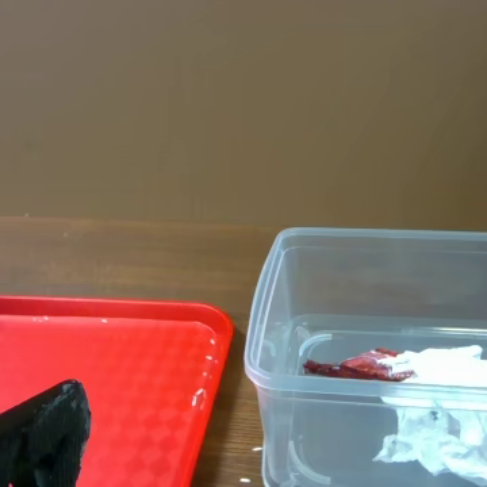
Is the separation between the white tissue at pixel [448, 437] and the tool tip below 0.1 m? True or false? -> false
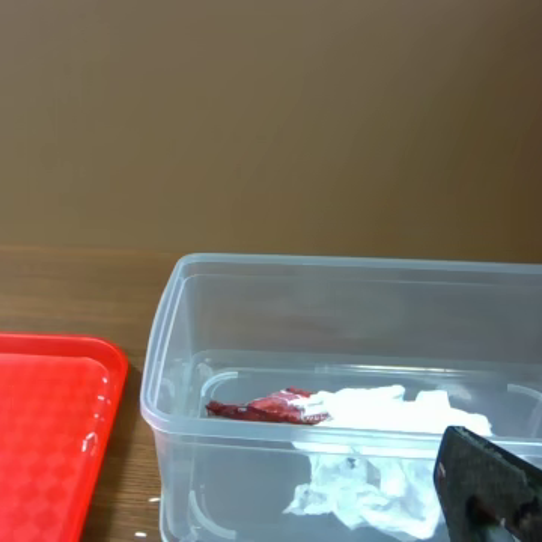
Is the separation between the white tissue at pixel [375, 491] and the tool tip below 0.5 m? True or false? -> true
